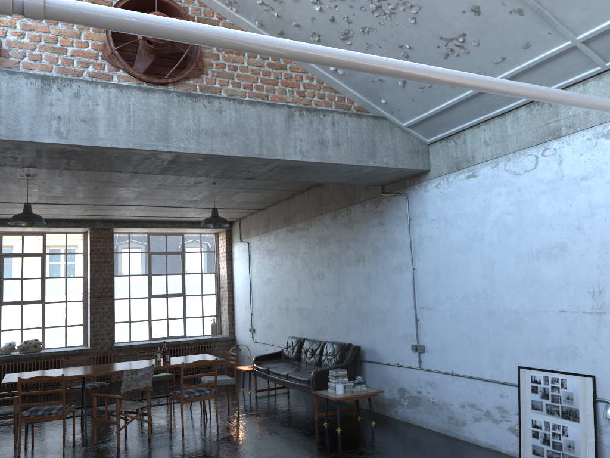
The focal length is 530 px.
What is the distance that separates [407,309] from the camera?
7.47 meters

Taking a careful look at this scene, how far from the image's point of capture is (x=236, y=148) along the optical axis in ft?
19.2

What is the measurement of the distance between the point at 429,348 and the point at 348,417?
182 centimetres

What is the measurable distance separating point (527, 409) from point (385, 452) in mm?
1671

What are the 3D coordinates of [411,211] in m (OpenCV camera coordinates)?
(1.49, -0.25, 7.42)

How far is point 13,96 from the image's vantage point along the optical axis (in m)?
4.93

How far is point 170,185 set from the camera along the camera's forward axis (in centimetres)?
937

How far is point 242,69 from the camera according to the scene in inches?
241

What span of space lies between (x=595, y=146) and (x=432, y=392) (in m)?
3.73

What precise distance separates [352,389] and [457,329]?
193 centimetres

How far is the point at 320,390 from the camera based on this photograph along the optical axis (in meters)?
7.70

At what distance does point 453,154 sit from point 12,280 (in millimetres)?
10975

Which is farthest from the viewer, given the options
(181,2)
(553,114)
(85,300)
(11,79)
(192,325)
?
(192,325)

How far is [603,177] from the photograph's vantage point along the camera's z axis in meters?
4.88

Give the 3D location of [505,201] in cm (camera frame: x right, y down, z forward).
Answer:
(224, -31, 591)

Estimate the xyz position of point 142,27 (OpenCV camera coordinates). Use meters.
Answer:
(-0.70, -0.87, 2.29)

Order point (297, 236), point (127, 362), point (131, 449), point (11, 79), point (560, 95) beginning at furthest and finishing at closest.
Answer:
point (297, 236) → point (127, 362) → point (131, 449) → point (11, 79) → point (560, 95)

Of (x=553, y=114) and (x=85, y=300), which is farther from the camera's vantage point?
(x=85, y=300)

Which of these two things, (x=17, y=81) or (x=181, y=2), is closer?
(x=17, y=81)

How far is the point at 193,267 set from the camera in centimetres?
1470

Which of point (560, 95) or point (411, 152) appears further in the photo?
point (411, 152)

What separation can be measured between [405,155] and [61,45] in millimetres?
4179

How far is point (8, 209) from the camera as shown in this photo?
10918 millimetres
